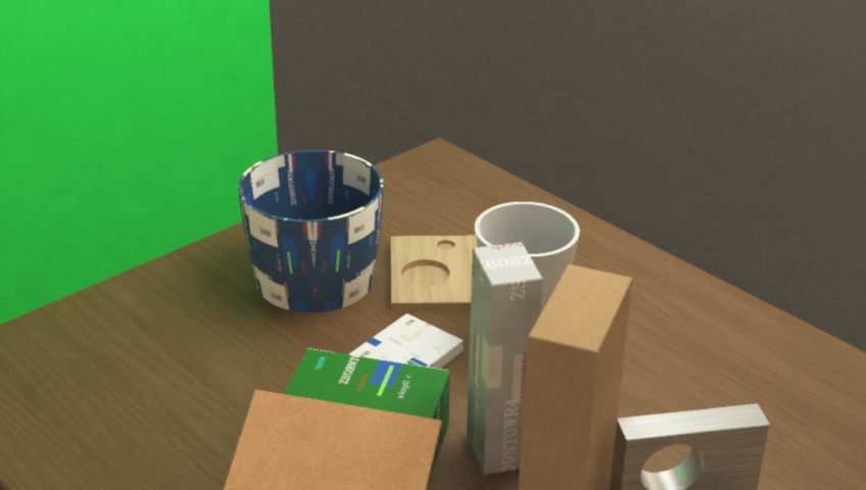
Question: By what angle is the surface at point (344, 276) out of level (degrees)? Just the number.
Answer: 83

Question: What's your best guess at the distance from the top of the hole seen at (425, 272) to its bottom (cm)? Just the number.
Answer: 0.6

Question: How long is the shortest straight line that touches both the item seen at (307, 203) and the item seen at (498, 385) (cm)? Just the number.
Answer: 18.4

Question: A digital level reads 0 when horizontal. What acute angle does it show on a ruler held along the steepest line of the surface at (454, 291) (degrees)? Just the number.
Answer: 0

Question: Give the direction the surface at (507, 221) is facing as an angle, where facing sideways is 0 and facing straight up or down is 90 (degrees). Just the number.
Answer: 7

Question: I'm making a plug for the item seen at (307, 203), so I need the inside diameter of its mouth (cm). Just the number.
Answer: 11.7

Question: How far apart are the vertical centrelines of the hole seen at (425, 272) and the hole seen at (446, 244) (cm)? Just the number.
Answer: 5.0

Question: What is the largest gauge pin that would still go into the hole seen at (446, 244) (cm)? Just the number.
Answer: 1.7

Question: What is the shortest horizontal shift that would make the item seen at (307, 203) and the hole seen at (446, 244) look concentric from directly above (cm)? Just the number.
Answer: 12.4

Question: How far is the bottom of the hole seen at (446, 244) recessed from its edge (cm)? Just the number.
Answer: 0.4

